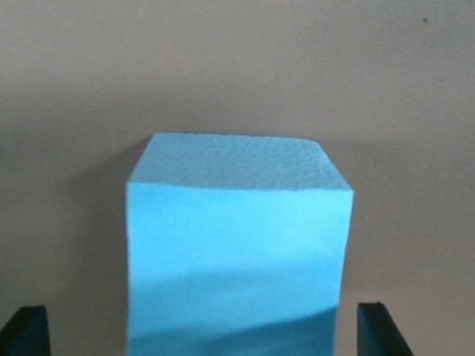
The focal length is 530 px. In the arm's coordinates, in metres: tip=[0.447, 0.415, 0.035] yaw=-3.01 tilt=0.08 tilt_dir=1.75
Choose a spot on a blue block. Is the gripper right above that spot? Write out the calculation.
Blue block: at (236, 264)
Spot straight below the gripper: (204, 314)
Error right in the image ≈ 0.010 m
Error up in the image ≈ 0.027 m
Image right, in the arm's axes = (cos(yaw), sin(yaw)) = (cos(-3.01), sin(-3.01)) = (-0.991, -0.131)
Image up, in the arm's axes = (-sin(yaw), cos(yaw)) = (0.131, -0.991)
Move = error right × image right + error up × image up = 0.010 × (-0.991, -0.131) + 0.027 × (0.131, -0.991) = (-0.006, -0.028) m
Goal = tip + move = (0.447, 0.415) + (-0.006, -0.028) = (0.441, 0.387) m
Distance to move = √((-0.006)² + (-0.028)²) = 0.029 m
Lined up (within 0.02 m)? 0.029 ≥ 0.02, so no
